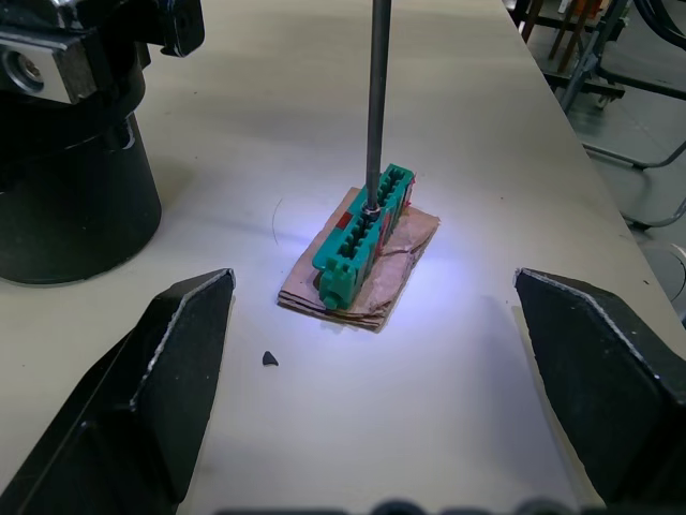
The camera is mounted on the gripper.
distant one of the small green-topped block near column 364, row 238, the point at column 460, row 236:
point at column 460, row 236
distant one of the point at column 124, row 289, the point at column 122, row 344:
point at column 124, row 289
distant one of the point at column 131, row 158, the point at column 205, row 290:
point at column 131, row 158
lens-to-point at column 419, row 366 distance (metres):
0.10
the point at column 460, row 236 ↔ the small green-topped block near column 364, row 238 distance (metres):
0.04
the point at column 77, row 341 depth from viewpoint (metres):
0.10
